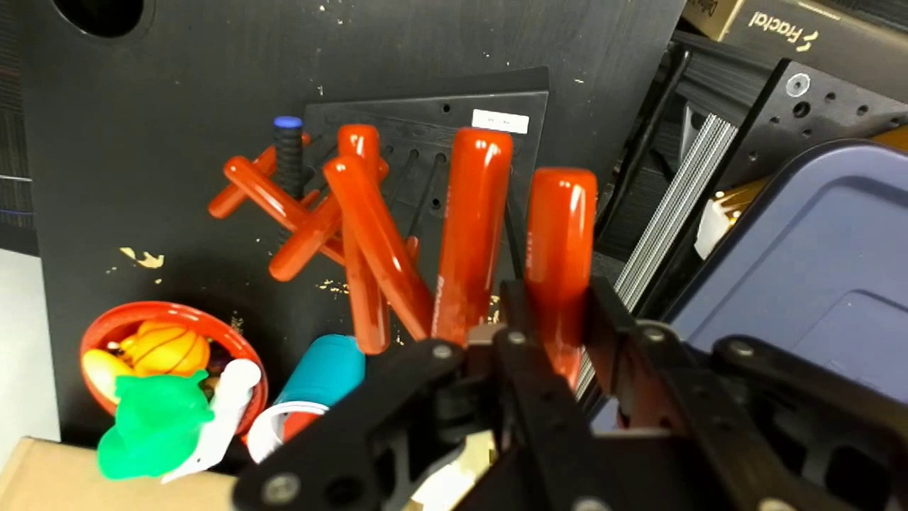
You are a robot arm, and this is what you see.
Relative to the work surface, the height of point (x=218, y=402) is nine centimetres.
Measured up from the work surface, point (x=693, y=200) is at seven centimetres.
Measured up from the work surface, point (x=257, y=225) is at zero centimetres.
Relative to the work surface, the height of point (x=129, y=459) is thirteen centimetres.
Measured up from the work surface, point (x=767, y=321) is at fourteen centimetres.
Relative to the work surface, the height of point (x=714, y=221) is ten centimetres.
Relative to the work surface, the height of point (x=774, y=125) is eight centimetres.
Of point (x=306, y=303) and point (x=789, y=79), point (x=789, y=79) is higher.
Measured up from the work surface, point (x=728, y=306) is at fourteen centimetres.
